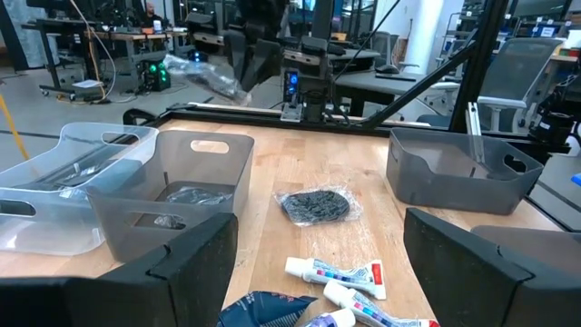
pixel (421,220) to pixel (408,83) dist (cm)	120.5
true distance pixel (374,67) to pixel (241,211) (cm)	135.5
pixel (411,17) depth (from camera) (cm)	422.9
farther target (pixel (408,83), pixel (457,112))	pixel (408,83)
